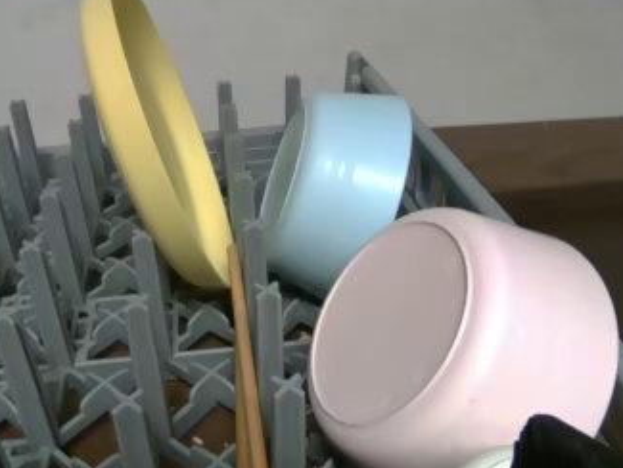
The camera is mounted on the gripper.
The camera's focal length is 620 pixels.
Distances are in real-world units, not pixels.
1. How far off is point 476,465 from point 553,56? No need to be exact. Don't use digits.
Fifty-three centimetres.
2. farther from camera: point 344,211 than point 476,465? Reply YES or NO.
YES.
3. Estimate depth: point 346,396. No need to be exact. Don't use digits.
Twenty-three centimetres.
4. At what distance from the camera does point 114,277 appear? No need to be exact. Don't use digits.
Thirty-eight centimetres.
